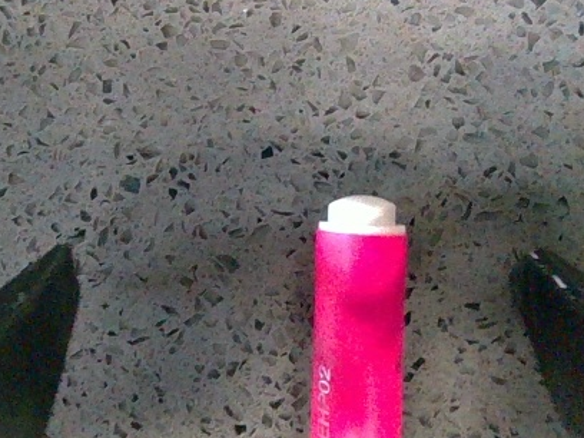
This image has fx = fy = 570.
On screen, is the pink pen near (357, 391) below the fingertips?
yes
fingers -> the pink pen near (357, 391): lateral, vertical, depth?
0.010 m to the right, then 0.007 m down, then 0.020 m back
